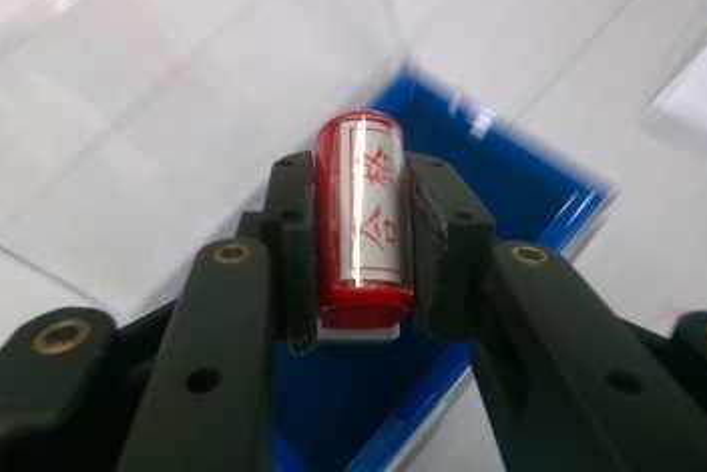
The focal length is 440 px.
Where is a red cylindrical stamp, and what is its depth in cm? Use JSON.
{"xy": [364, 250], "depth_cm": 9.5}
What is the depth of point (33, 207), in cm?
18.7
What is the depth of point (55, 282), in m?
0.173
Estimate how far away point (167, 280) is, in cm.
16.6
